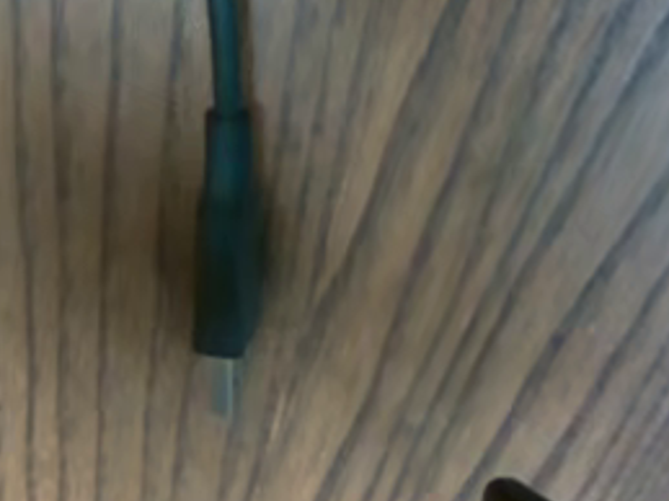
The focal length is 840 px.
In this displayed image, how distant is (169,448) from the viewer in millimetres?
157

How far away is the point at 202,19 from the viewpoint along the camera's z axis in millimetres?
118

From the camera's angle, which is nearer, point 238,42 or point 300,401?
point 238,42

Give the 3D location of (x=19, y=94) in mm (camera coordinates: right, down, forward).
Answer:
(-49, -24, 124)

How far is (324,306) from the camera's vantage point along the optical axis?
0.459 feet

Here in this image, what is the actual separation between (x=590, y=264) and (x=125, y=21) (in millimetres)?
78

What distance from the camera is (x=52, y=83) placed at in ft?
0.403

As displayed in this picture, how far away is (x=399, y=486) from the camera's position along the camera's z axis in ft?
0.517

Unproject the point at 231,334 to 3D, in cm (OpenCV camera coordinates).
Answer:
(-1.7, 1.4, 13.7)

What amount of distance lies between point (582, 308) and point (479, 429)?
0.028m

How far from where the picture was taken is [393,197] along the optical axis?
0.427 feet

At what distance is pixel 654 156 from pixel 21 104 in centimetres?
9.3

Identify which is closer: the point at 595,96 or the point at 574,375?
the point at 595,96

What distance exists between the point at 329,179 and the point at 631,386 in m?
0.059

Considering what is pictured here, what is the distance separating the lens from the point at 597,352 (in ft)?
0.466

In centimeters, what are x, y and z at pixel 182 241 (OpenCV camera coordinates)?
(-2.5, -0.1, 13.5)

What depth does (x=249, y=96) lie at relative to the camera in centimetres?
12.3

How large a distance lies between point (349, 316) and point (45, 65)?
63 mm

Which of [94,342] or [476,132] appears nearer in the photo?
[476,132]

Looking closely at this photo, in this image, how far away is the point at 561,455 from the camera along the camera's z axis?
0.499 feet
